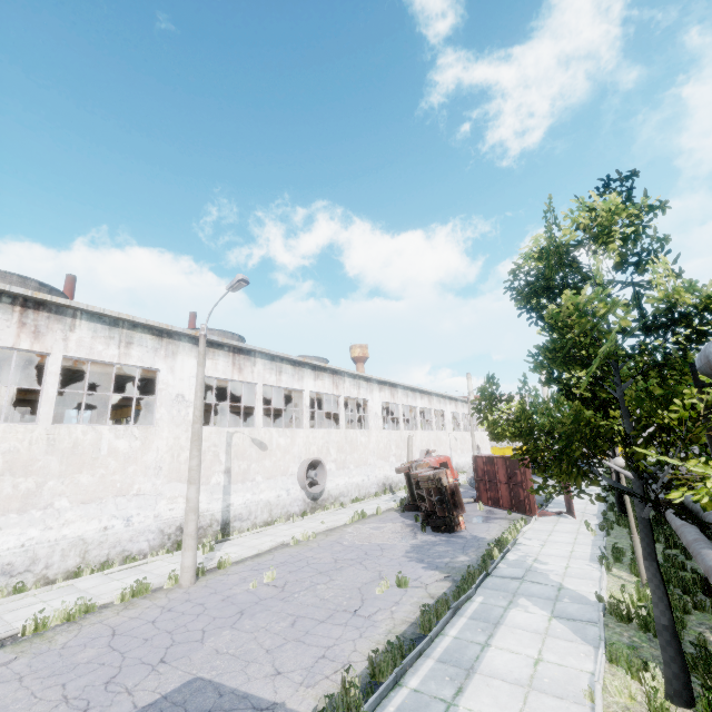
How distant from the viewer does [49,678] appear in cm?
701

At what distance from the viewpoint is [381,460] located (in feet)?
101

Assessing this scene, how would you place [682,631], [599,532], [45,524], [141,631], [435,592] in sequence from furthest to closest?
[599,532], [45,524], [435,592], [141,631], [682,631]

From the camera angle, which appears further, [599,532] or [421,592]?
[599,532]

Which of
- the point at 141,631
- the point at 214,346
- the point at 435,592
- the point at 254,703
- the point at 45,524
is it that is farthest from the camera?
the point at 214,346

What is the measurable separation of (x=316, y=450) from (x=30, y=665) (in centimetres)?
1741

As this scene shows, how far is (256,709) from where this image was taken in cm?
591

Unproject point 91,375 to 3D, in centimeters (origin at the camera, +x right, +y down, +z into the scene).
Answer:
(-1945, 143, 2620)

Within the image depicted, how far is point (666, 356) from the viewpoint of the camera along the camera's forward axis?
5.80 metres

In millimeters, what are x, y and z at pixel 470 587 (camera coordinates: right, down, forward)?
(3301, 6714, 10305)

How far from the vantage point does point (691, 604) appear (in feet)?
28.8

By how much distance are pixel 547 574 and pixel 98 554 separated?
1588 centimetres

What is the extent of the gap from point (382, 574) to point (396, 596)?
1837 mm

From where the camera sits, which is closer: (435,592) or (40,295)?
(435,592)

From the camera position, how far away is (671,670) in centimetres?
568

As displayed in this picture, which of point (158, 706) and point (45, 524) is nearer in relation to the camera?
point (158, 706)

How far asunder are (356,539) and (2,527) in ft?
41.9

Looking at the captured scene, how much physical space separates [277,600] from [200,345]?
889 centimetres

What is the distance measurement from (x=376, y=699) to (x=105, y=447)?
1346 cm

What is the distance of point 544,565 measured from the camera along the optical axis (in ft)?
39.1

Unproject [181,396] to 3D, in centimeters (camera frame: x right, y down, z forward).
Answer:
(-841, 196, 1719)

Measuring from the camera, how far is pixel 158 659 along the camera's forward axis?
749cm

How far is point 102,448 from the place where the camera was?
46.4 feet
